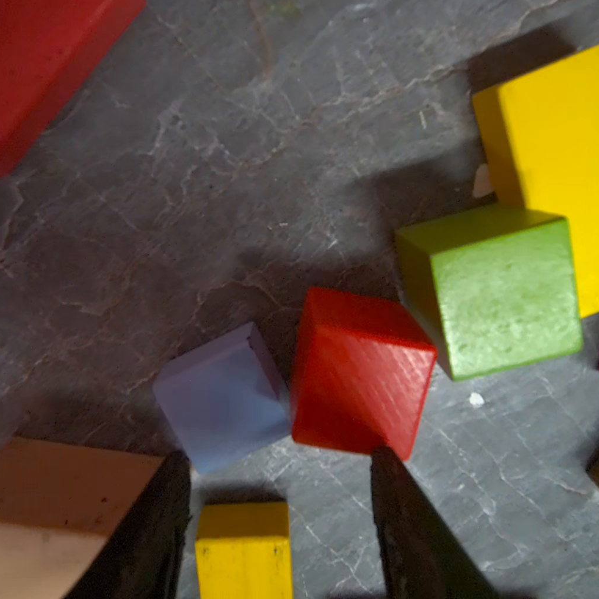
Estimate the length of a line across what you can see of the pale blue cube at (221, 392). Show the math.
Real size ≈ 3.1 cm
Edges: (198, 347), (251, 452)
Size in pixels = √((251 − 198)² + (452 − 347)²) = 118 px
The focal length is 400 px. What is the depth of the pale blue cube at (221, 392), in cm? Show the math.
Depth = focal length × real size ÷ size in pixels = 400 × 3.1 ÷ 118 = 10.5 cm
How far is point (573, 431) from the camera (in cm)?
12.6
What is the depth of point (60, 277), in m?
0.12
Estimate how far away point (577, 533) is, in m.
0.13
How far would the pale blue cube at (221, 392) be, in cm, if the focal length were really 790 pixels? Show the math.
Depth = focal length × real size ÷ size in pixels = 790 × 3.1 ÷ 118 = 20.8 cm
